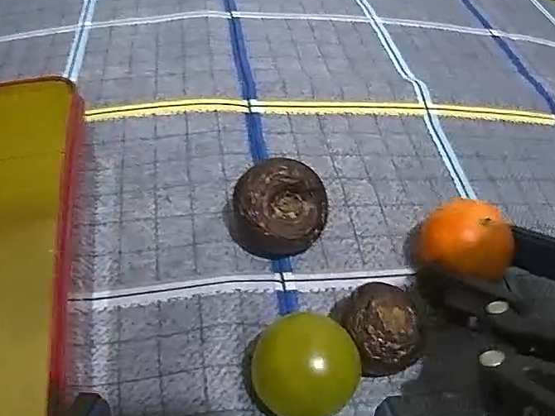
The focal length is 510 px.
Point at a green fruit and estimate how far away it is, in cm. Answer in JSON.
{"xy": [304, 361], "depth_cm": 15.4}
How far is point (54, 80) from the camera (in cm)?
19.8
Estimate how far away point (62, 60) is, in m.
0.288
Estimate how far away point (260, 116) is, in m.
0.262
